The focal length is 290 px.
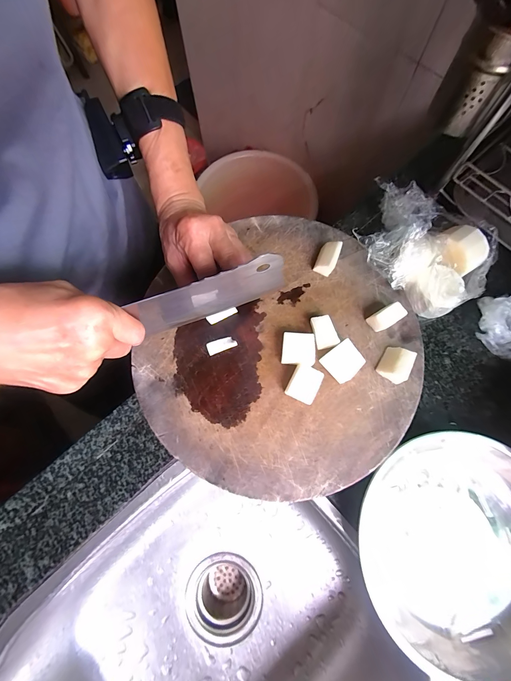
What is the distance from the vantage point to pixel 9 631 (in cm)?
28.2

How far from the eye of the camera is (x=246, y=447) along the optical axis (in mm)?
287

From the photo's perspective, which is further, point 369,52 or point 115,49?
point 369,52

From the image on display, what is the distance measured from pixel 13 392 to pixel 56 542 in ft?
3.55

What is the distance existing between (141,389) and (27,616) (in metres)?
0.24

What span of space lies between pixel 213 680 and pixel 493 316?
0.59 metres

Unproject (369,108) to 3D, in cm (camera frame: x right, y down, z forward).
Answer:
(25.8, -52.5, 66.0)

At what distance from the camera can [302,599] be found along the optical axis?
16.34 inches

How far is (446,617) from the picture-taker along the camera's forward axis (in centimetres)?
28.0

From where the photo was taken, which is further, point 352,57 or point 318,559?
point 352,57

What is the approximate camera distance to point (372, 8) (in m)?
0.53

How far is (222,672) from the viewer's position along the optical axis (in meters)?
0.39

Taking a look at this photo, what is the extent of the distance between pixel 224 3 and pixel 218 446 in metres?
1.05

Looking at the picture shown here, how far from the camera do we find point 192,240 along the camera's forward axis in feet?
0.88

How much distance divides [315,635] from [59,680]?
1.041 feet

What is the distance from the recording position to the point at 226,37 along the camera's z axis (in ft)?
2.58

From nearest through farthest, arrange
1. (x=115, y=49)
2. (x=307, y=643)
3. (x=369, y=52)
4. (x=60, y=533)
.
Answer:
(x=115, y=49)
(x=60, y=533)
(x=307, y=643)
(x=369, y=52)

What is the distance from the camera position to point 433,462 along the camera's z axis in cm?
31.1

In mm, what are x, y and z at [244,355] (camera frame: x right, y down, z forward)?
(-12, 16, 313)

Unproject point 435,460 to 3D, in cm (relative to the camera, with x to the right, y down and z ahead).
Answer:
(19.2, 12.8, 31.0)

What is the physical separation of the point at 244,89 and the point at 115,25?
757 mm

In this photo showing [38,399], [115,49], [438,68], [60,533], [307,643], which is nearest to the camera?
[115,49]

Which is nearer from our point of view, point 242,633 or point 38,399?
point 242,633
